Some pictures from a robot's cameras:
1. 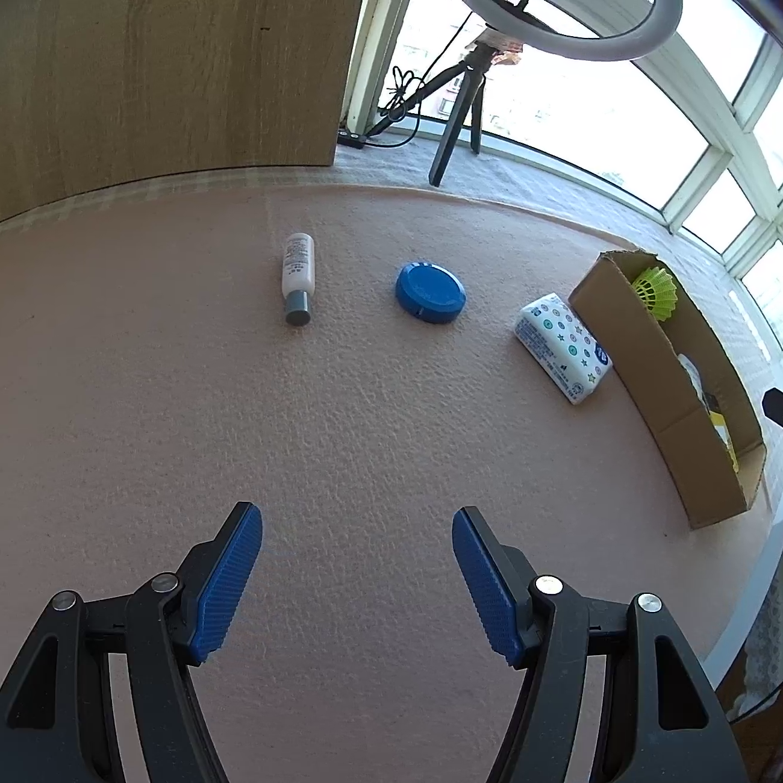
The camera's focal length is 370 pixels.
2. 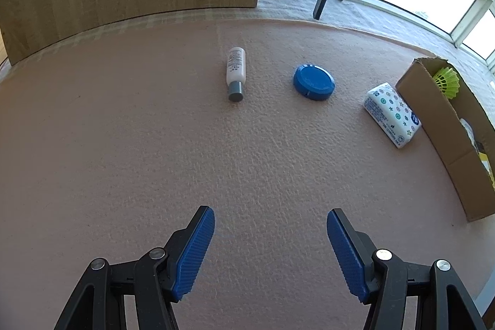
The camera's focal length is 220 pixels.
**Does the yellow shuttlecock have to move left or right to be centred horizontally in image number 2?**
left

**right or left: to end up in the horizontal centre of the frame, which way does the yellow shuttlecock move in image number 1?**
left

